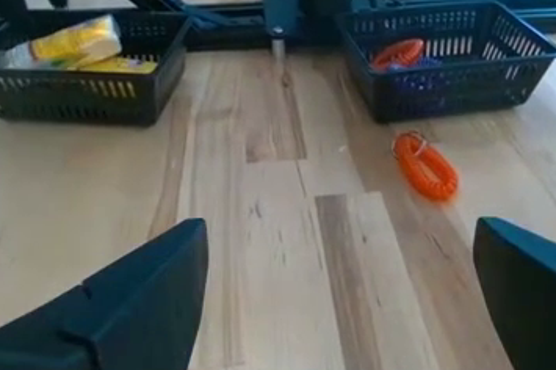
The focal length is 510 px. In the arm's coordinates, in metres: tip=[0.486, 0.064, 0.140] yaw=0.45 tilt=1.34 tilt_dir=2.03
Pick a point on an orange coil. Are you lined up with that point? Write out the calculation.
Orange coil: pixel (429, 173)
Where the gripper would land if lowered straight down: below the picture
Error right in the picture ≈ 0.070 m
Error up in the picture ≈ 0.202 m
Picture right, in the arm's axes = (cos(yaw), sin(yaw)) = (cos(0.45), sin(0.45)) = (0.900, 0.435)
Picture up, in the arm's axes = (-sin(yaw), cos(yaw)) = (-0.435, 0.900)
Move = error right × picture right + error up × picture up = 0.070 × (0.900, 0.435) + 0.202 × (-0.435, 0.900) = (-0.025, 0.212) m
Target = tip + move = (0.486, 0.064) + (-0.025, 0.212) = (0.461, 0.276) m
Distance to move = √((-0.025)² + 0.212²) = 0.213 m
Lined up (within 0.02 m)? 0.213 ≥ 0.02, so no
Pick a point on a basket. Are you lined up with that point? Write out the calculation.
Basket: pixel (465, 83)
Where the gripper would land if lowered straight down: below the picture
Error right in the picture ≈ 0.108 m
Error up in the picture ≈ 0.267 m
Picture right, in the arm's axes = (cos(yaw), sin(yaw)) = (cos(0.45), sin(0.45)) = (0.900, 0.435)
Picture up, in the arm's axes = (-sin(yaw), cos(yaw)) = (-0.435, 0.900)
Move = error right × picture right + error up × picture up = 0.108 × (0.900, 0.435) + 0.267 × (-0.435, 0.900) = (-0.019, 0.287) m
Target = tip + move = (0.486, 0.064) + (-0.019, 0.287) = (0.467, 0.351) m
Distance to move = √((-0.019)² + 0.287²) = 0.288 m
Lined up (within 0.02 m)? 0.288 ≥ 0.02, so no
